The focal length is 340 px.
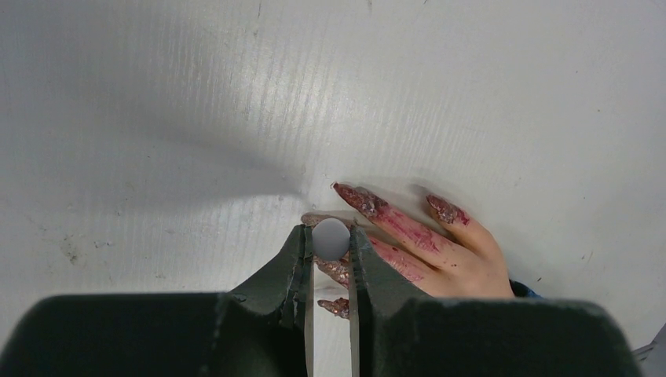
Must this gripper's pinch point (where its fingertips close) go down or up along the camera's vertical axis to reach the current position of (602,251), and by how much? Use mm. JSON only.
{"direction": "down", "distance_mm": 49}

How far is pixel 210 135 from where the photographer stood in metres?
0.14

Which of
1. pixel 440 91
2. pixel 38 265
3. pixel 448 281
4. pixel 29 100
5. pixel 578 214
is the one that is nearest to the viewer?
pixel 29 100

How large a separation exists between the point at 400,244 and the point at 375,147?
0.06 metres

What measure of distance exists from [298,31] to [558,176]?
0.24 m

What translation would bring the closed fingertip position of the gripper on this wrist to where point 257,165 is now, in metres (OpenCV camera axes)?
(-0.035, -0.031, 0.010)

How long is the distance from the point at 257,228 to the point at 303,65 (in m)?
0.08

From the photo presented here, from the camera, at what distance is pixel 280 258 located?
0.10 m

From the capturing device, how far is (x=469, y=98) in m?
0.20

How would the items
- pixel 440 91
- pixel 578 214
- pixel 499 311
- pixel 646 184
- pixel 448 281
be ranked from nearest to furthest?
pixel 499 311 < pixel 440 91 < pixel 448 281 < pixel 578 214 < pixel 646 184

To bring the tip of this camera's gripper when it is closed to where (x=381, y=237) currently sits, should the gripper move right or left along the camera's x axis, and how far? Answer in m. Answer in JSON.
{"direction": "right", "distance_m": 0.027}

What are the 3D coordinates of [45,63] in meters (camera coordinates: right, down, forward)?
(-0.097, -0.043, 0.112)

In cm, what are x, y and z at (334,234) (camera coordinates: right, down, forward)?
(-0.1, 1.6, 12.8)

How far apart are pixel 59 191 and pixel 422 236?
0.554 ft

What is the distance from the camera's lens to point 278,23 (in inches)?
5.41

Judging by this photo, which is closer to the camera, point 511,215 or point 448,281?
point 448,281

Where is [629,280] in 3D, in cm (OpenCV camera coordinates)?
(39.9, 12.1, 46.0)

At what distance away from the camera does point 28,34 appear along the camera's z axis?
107 millimetres

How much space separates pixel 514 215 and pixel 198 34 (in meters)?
0.25

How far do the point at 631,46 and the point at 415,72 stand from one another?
0.631 ft

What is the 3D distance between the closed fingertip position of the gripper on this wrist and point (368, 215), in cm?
4.2

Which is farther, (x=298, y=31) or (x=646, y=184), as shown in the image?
(x=646, y=184)

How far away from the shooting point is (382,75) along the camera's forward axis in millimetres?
167

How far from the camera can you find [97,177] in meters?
0.13

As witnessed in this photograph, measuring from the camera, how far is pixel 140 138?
13.3 cm

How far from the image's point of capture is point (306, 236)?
12.5 cm

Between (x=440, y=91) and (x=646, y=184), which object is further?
(x=646, y=184)
